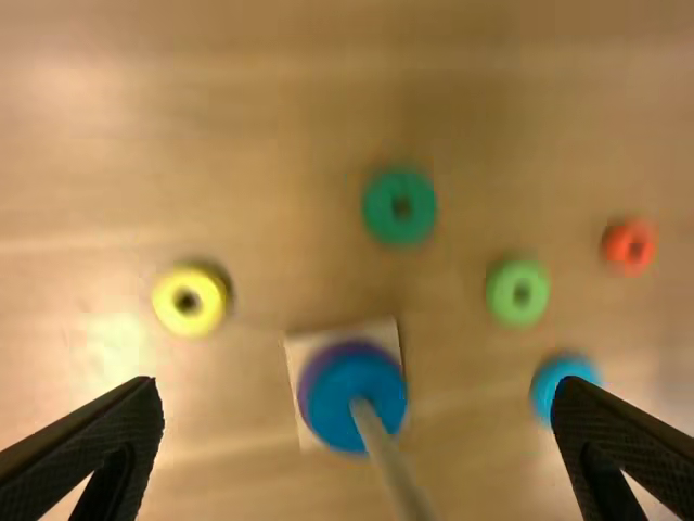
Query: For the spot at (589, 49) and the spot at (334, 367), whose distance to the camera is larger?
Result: spot at (589, 49)
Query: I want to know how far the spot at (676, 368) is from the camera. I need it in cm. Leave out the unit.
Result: 40.1
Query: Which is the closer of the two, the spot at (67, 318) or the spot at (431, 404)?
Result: spot at (67, 318)
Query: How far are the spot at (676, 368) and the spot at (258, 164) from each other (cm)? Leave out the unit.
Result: 42.5
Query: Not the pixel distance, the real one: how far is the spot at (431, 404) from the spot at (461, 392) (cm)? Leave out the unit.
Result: 2.8
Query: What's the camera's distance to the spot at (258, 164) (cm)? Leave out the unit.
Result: 30.6
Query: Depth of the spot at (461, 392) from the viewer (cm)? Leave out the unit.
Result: 35.4
